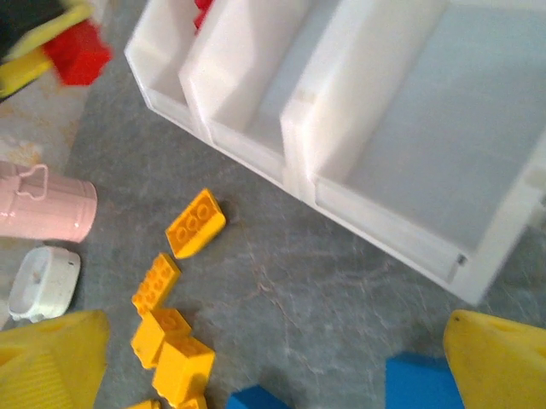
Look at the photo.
Relative to the pink cup seen at [43, 209], the tray seen at [375, 217] in camera depth is closer.
In this photo, the way the tray seen at [375, 217] must go, left or right, to reach the pink cup seen at [43, 209] is left.
